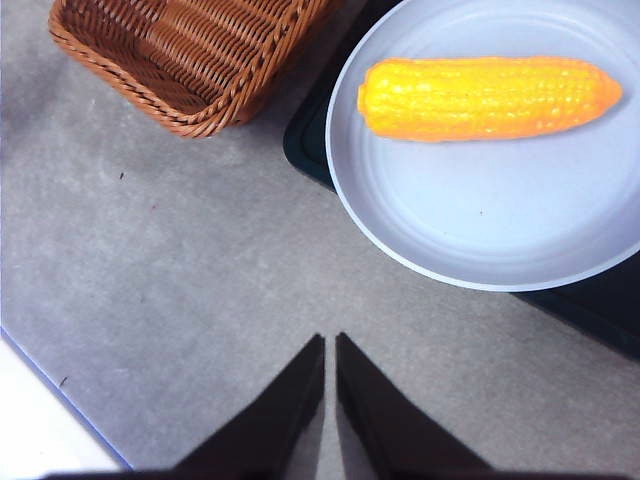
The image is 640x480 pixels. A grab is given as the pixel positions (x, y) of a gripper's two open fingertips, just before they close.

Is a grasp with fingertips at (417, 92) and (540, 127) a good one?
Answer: No

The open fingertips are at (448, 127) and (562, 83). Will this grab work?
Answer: No

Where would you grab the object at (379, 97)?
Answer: [[503, 55], [503, 159]]

